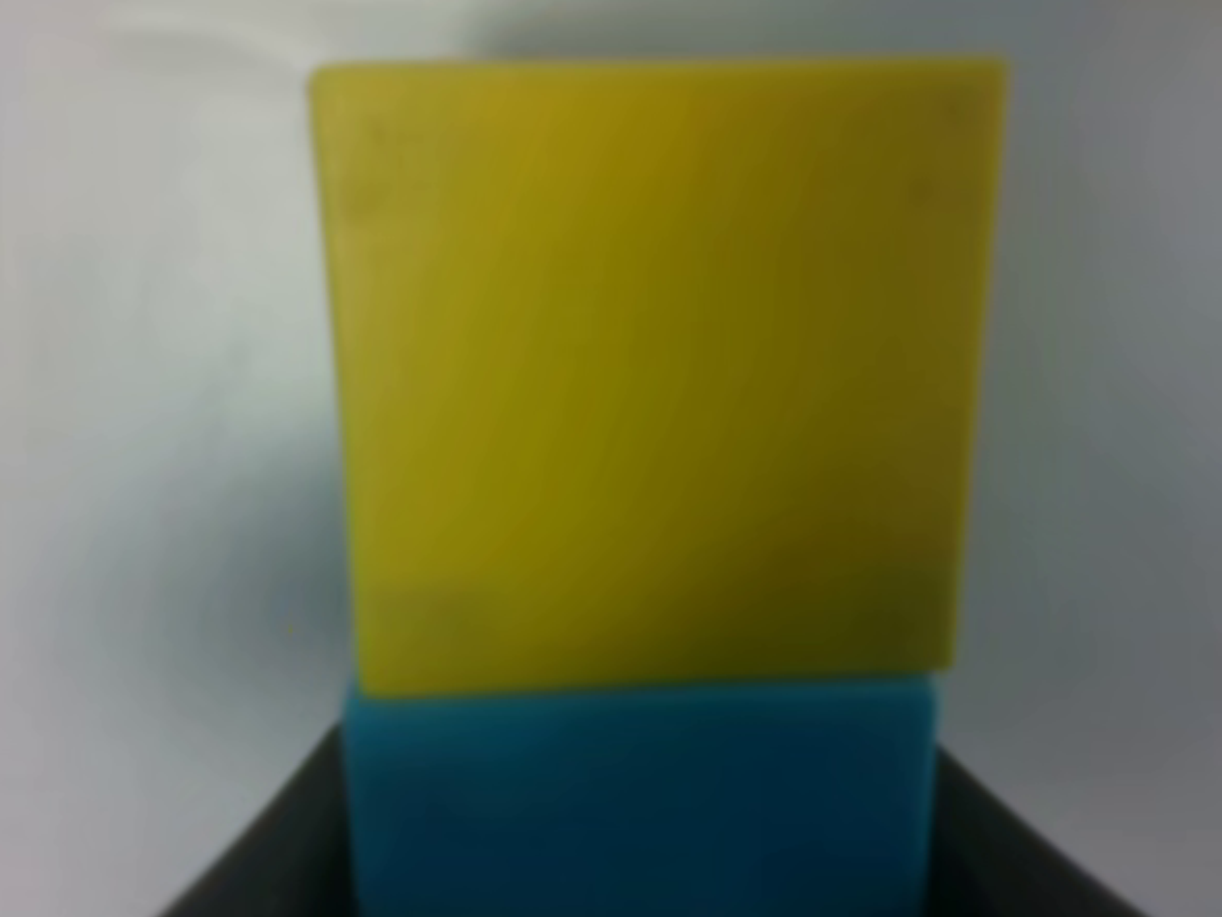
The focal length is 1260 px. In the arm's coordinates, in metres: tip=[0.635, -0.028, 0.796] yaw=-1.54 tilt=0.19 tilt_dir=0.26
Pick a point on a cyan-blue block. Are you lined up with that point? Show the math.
Cyan-blue block: at (642, 820)
Where the gripper would land: (588, 782)
Offset right in the image ≈ 0.004 m
Offset up in the image ≈ 0.007 m, after correcting for the viewing angle (in raw pixels, the point is below the landing spot)
Image right, in the arm's axes = (cos(yaw), sin(yaw)) = (cos(-1.54), sin(-1.54)) = (0.031, -1.000)
Image up, in the arm's axes = (-sin(yaw), cos(yaw)) = (1.000, 0.031)
Move = offset right * image right + offset up * image up = 0.004 * (0.031, -1.000) + 0.007 * (1.000, 0.031) = (0.007, -0.004) m
Target = tip + move = (0.635, -0.028) + (0.007, -0.004) = (0.642, -0.032) m
Distance to move = sqrt(0.007^2 + (-0.004)^2) = 0.008 m
Lined up (within 0.02 m)? 0.008 < 0.02, so yes
